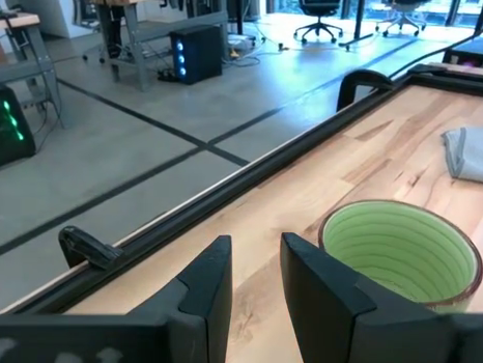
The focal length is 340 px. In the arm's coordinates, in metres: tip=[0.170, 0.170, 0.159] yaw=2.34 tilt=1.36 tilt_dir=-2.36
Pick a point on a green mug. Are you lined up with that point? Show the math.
Green mug: pixel (387, 238)
Going straight down, the gripper lands: below the picture
Offset right in the picture: about 0.100 m
Offset up in the picture: about 0.098 m
Picture right, in the arm's axes = (cos(yaw), sin(yaw)) = (cos(2.34), sin(2.34)) = (-0.696, 0.718)
Picture up, in the arm's axes = (-sin(yaw), cos(yaw)) = (-0.718, -0.696)
Move = offset right * picture right + offset up * picture up = 0.100 * (-0.696, 0.718) + 0.098 * (-0.718, -0.696) = (-0.140, 0.004) m
Goal = tip + move = (0.170, 0.170) + (-0.140, 0.004) = (0.030, 0.174) m
Length of the move = sqrt((-0.140)^2 + 0.004^2) = 0.140 m
Lined up (within 0.02 m)? 0.140 >= 0.02, so no
